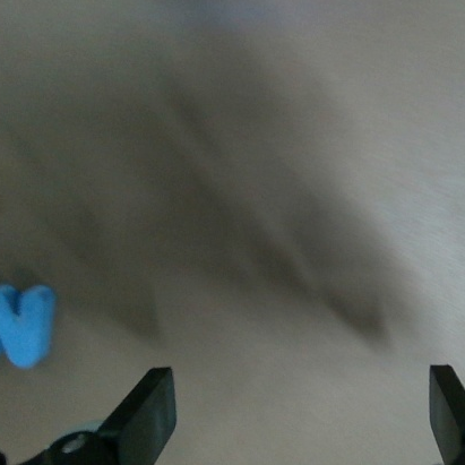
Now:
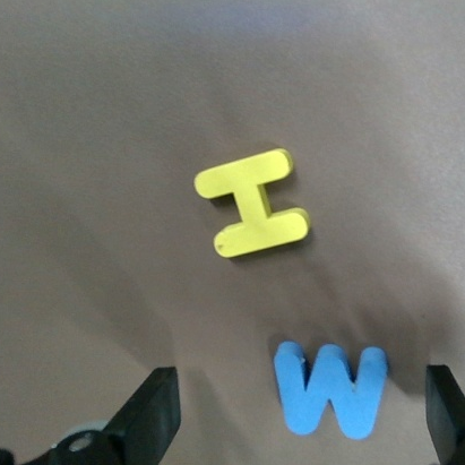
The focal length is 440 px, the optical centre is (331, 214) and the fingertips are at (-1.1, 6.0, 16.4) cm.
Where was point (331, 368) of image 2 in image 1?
out of view
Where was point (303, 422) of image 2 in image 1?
out of view
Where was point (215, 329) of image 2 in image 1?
out of view
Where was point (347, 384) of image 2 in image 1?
[12, 317]
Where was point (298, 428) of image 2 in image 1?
out of view
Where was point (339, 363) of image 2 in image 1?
[4, 300]
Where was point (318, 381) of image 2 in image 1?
out of view
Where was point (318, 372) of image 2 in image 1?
out of view
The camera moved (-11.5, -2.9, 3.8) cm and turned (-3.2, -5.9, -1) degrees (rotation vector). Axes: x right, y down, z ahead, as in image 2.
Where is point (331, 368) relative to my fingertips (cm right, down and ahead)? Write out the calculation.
In image 1: out of view, so can't triangulate
Estimated depth ≈ 15.0 cm
Right of the camera = (x - centre x) * depth / focal length = (331 - 331) * 15.0 / 440 = 0.0 cm
Down from the camera = (y - centre y) * depth / focal length = (368 - 214) * 15.0 / 440 = 5.2 cm
From the fingertips = (right, down, depth) - fingertips = (0.0, 5.2, 15.0) - (-1.1, 6.0, 16.4) = (1.1, -0.8, -1.4) cm
Would closing now pinch that exact spot? yes
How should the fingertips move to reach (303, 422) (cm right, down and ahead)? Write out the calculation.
In image 1: out of view, so can't triangulate
Estimated depth ≈ 15.4 cm
Right of the camera = (x - centre x) * depth / focal length = (303 - 331) * 15.4 / 440 = -1.0 cm
Down from the camera = (y - centre y) * depth / focal length = (422 - 214) * 15.4 / 440 = 7.3 cm
From the fingertips = (right, down, depth) - fingertips = (-1.0, 7.3, 15.4) - (-1.1, 6.0, 16.4) = (0.1, 1.3, -1.0) cm
Would closing now pinch that exact spot? maybe
